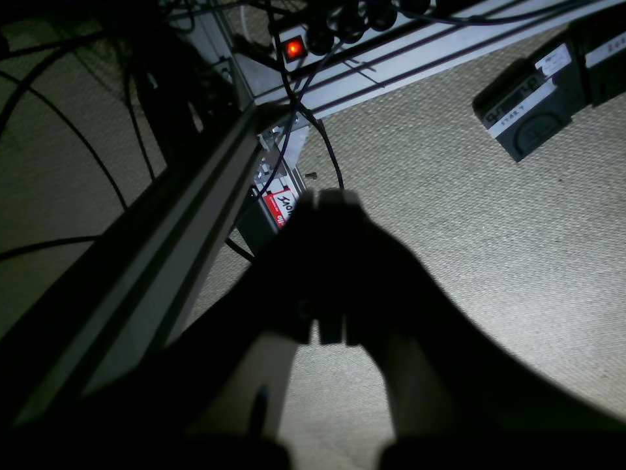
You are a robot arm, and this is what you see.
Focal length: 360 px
Depth comparison of the spot at pixel column 112, row 166 and the spot at pixel column 220, row 140: the farther is the spot at pixel column 112, row 166.
Of the spot at pixel column 590, row 388 and the spot at pixel column 547, row 229, the lower depth value goes to the spot at pixel column 547, row 229.
As for the spot at pixel column 177, row 177 and the spot at pixel column 450, row 256, the farther away is the spot at pixel column 450, row 256.
From where the picture was taken, the spot at pixel column 508, row 311 is about 76.8 centimeters away.
The estimated distance from the spot at pixel column 508, row 311 to the spot at pixel column 112, row 166 is 84.6 centimeters.
